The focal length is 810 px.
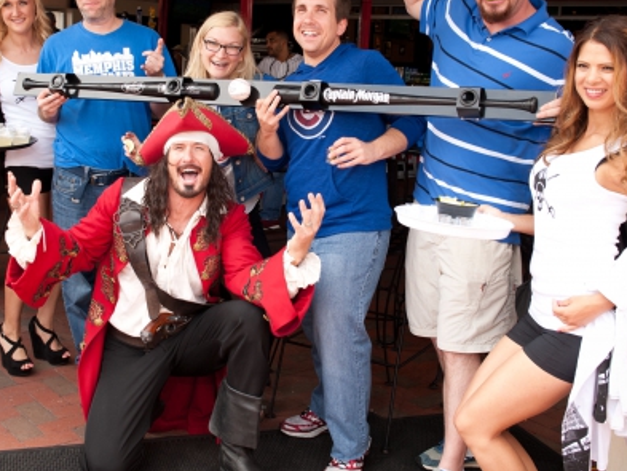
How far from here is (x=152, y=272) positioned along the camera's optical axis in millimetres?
3255

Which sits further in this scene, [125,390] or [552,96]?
[125,390]

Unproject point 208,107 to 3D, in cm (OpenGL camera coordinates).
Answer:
(-44, 54, -336)

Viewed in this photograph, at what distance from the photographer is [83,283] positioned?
3966mm

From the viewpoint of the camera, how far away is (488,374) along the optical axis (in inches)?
107

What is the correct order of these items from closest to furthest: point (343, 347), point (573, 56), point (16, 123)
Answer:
point (573, 56) → point (343, 347) → point (16, 123)

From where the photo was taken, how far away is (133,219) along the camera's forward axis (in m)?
3.22

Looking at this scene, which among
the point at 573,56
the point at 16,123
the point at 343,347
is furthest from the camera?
the point at 16,123

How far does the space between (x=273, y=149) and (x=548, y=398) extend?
4.52 ft

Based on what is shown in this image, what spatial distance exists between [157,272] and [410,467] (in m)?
1.39

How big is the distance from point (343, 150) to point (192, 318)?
0.96 meters

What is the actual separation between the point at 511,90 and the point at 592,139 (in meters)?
0.34

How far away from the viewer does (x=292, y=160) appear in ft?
10.8

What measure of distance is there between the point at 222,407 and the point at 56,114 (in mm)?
1579

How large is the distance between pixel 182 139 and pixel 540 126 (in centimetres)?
133

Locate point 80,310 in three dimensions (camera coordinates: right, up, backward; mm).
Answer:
(-1169, -376, -4018)

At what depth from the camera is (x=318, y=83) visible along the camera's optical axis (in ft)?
9.26

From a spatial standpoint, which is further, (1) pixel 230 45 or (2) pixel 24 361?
(2) pixel 24 361

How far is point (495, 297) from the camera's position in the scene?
3063 millimetres

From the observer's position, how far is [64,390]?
413cm

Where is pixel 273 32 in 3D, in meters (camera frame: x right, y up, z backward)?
(-0.43, 2.19, -8.65)

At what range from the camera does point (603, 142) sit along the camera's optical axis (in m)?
2.48

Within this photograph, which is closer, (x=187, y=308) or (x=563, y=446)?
(x=563, y=446)
